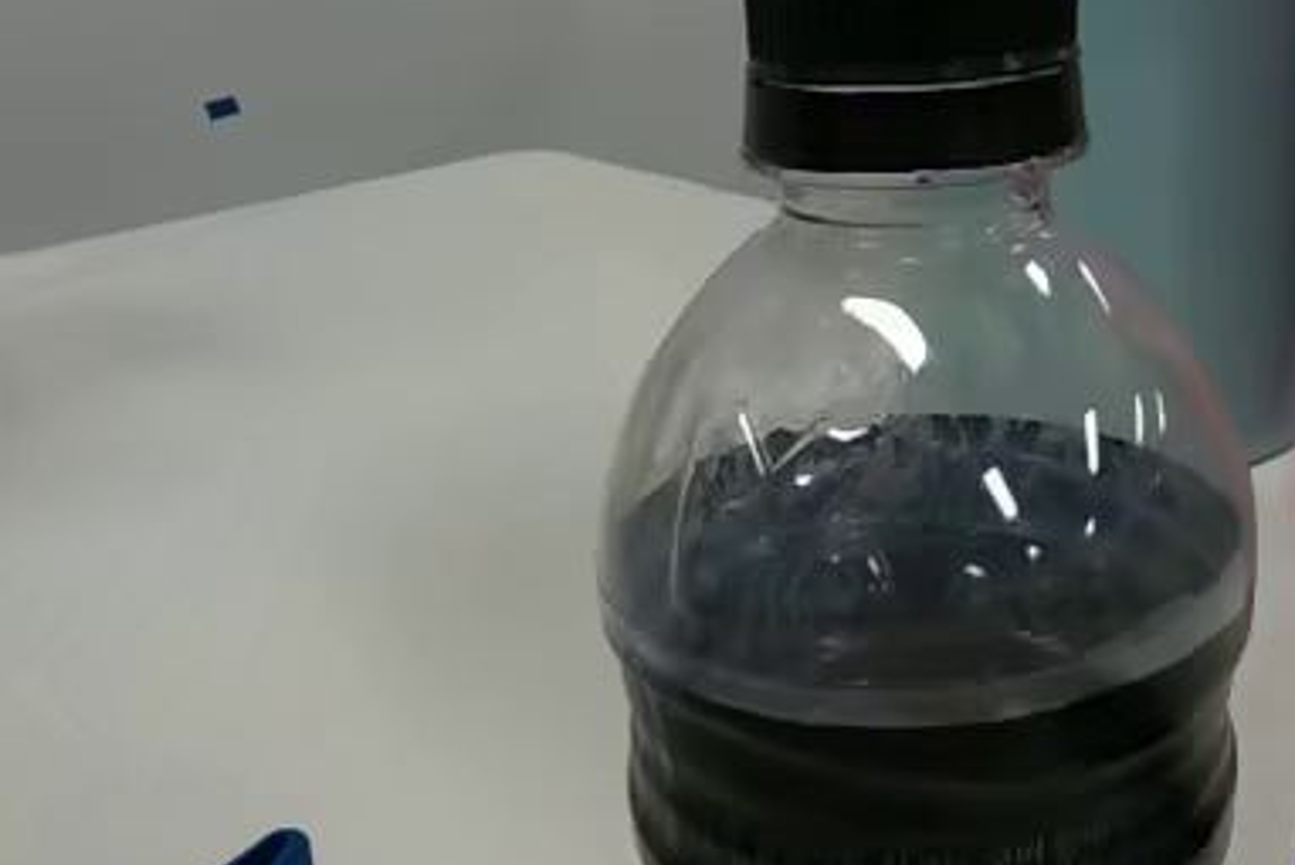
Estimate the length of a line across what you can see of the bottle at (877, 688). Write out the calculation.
Real size ≈ 5.9 cm
Opposite edges: (628, 688), (1228, 688)
Size in the image = 1228 − 628 = 600 px
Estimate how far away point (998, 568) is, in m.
0.113
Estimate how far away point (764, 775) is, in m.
0.121
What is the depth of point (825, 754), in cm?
11.7
